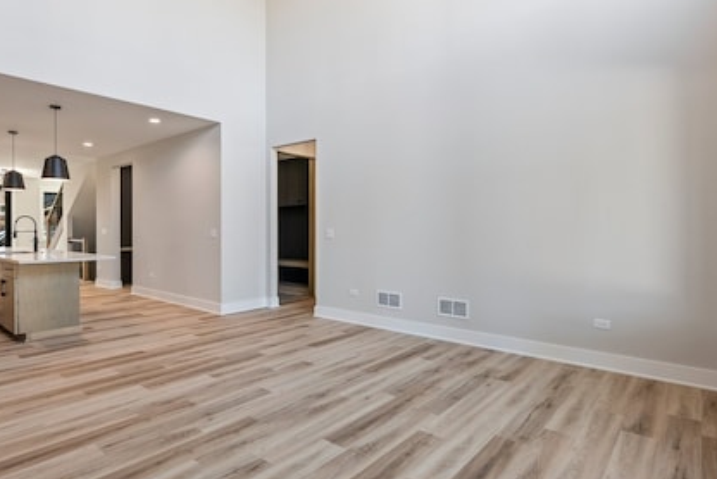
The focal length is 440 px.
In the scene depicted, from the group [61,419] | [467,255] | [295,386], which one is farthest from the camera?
[467,255]

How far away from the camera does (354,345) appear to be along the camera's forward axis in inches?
179

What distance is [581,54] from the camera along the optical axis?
4104 mm

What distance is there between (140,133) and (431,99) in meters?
4.34

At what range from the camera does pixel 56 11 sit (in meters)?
4.07

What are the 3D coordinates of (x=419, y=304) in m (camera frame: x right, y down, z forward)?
(0.64, 0.71, 5.08)

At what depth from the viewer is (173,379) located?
3.39 m

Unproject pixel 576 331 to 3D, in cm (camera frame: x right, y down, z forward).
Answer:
(189, 81, 419)

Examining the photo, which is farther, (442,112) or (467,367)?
(442,112)

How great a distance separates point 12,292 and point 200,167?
2.82 meters

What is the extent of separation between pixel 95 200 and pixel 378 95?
7339 millimetres

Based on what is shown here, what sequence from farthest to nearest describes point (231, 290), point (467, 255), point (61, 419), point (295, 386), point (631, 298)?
point (231, 290) > point (467, 255) > point (631, 298) > point (295, 386) > point (61, 419)

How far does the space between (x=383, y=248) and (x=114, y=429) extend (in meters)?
3.45

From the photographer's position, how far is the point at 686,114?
12.2 ft

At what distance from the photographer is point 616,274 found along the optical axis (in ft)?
13.2

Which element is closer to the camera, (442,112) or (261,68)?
(442,112)

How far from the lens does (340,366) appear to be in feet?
12.7

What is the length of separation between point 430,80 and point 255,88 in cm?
267

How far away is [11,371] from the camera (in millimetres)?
3464

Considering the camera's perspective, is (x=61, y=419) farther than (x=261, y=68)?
No

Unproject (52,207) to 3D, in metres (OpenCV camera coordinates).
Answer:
(-7.79, -0.81, 10.38)

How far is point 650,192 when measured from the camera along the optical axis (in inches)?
151

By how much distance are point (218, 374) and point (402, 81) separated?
367 cm
